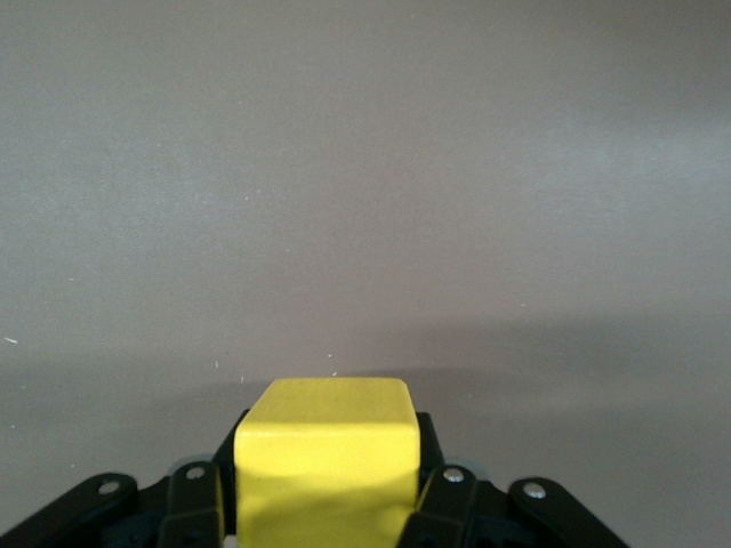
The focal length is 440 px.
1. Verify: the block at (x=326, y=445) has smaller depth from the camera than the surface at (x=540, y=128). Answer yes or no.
yes
